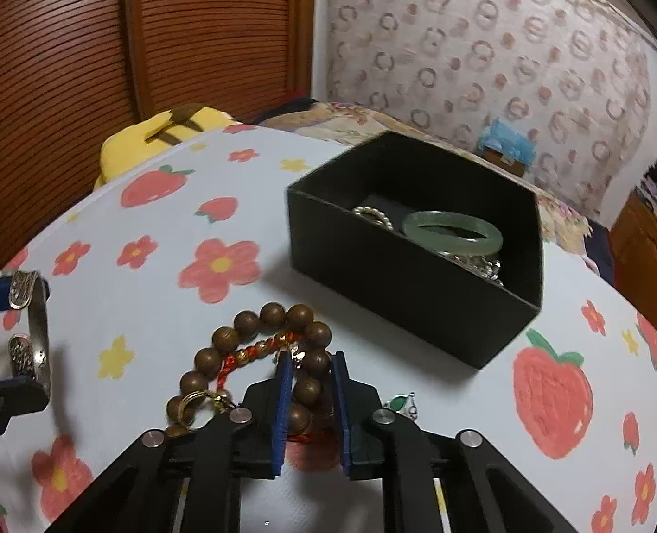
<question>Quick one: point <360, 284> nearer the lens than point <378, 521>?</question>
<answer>No.</answer>
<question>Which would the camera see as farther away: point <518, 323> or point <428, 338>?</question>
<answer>Point <428, 338>.</answer>
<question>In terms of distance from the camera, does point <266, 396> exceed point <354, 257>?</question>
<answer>No.</answer>
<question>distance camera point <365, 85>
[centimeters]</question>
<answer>180.7 cm.</answer>
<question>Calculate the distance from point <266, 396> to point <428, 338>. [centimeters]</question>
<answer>9.1 cm.</answer>
